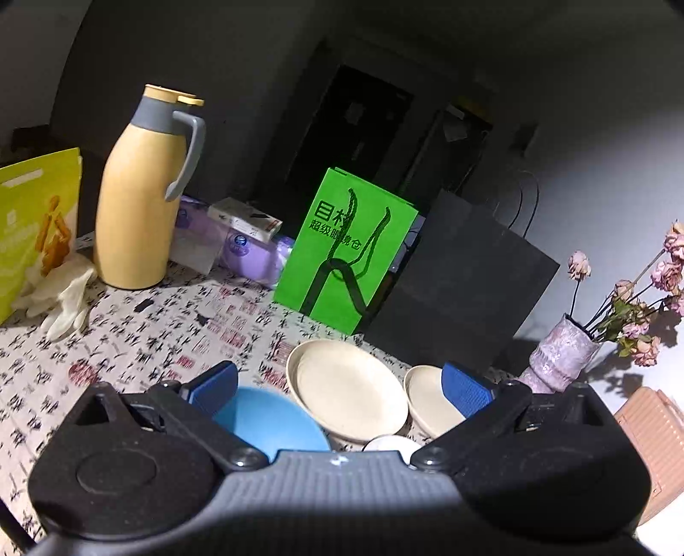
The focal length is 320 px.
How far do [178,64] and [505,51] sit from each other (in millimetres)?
3093

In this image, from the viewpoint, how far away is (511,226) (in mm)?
1797

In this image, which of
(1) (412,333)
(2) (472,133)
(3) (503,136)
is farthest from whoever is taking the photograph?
(2) (472,133)

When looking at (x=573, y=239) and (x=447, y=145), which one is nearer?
(x=573, y=239)

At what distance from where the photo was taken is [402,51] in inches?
131.37

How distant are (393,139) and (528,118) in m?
2.322

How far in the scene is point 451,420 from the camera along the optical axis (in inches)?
20.53

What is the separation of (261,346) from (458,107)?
3.111 m

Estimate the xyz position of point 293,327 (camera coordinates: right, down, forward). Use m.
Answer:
(-0.085, 0.075, 0.553)

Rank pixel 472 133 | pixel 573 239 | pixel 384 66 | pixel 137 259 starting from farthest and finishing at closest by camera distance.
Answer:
pixel 384 66 > pixel 472 133 > pixel 573 239 > pixel 137 259

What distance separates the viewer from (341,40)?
10.369ft

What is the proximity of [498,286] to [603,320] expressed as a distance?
312 mm

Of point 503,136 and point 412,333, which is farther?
point 503,136

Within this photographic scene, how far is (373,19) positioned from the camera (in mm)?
2973

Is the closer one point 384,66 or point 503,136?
point 503,136

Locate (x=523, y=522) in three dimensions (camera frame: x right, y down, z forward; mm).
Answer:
(30, 40, 36)

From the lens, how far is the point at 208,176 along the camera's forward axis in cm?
255.8

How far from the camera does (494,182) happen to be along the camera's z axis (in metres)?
2.256

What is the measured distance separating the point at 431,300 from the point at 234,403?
0.399 m

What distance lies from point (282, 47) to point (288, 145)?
1570mm

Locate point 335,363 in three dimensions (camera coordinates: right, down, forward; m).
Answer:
(-0.011, 0.133, 0.529)

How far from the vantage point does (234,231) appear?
58.3cm

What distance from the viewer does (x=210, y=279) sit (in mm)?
561
